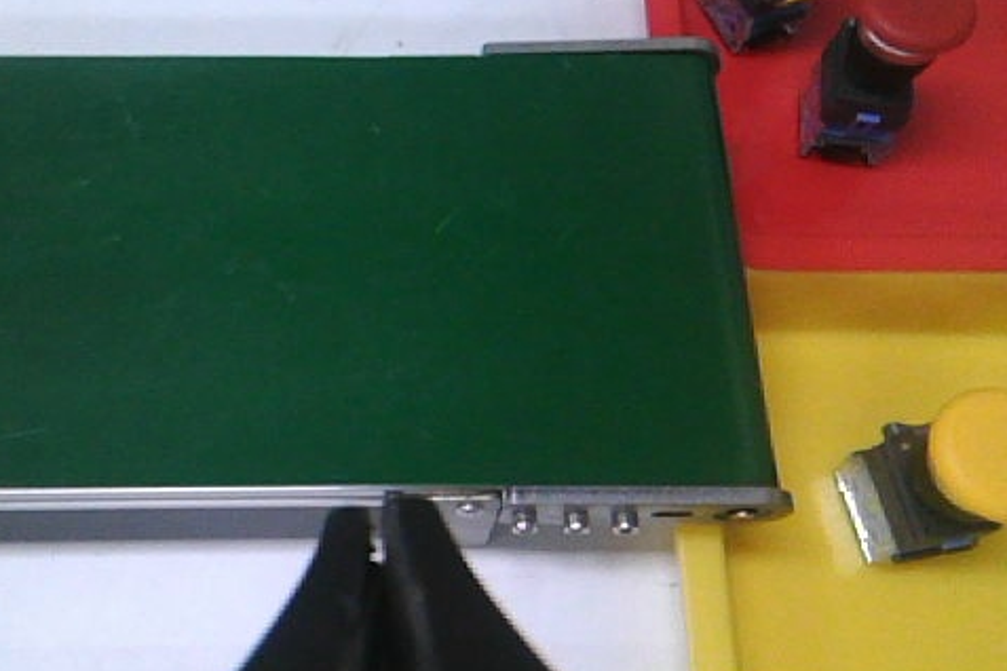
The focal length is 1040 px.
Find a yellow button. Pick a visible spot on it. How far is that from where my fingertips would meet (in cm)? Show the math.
Where the fingertips would meet: at (401, 586), depth ≈ 11.7 cm
Yellow button: at (995, 439), depth ≈ 28.5 cm
Ahead = object depth - fingertip depth = 28.5 - 11.7 = 16.8 cm
Right of the fingertips ≈ 16.5 cm
Down from the fingertips ≈ 0.6 cm
Straight-line distance = sqrt(ahead^2 + right^2 + down^2) = sqrt(16.8^2 + 16.5^2 + 0.6^2) = 23.6 cm
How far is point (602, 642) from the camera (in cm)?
34.1
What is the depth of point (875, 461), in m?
0.332
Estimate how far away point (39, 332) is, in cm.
31.4
